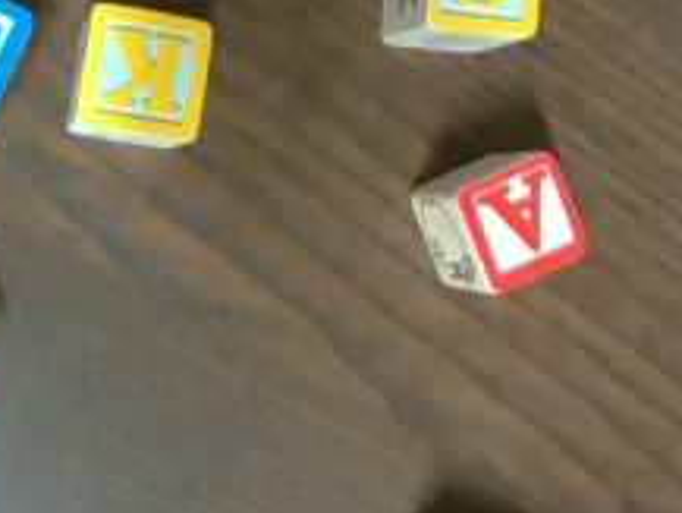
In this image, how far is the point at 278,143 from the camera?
287 mm

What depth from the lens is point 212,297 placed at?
28.3cm

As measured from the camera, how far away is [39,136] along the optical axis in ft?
0.868

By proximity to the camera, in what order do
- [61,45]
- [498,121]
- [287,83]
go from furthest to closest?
[498,121]
[287,83]
[61,45]

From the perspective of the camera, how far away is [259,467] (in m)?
0.291

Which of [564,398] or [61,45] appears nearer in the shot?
[61,45]

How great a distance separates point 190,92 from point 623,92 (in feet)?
0.454

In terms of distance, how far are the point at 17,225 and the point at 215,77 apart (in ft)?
0.222

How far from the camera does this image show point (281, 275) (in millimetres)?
289

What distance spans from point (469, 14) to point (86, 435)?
0.491ft

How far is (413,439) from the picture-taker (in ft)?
1.003

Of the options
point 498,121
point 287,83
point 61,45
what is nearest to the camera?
point 61,45

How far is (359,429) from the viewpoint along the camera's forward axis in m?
0.300

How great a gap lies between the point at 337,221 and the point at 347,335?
0.032 meters

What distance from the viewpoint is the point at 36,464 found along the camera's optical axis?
0.269m

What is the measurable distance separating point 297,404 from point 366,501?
3.5cm

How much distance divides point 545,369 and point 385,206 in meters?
0.069

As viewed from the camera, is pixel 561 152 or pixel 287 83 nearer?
pixel 287 83

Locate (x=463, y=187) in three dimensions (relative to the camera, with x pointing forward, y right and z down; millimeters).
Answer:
(277, 30, -18)

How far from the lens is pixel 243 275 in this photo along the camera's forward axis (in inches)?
11.25

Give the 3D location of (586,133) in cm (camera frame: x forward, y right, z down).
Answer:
(31.8, 6.9, -3.6)

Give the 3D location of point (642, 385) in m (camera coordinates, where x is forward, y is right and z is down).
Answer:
(0.329, 0.086, 0.038)
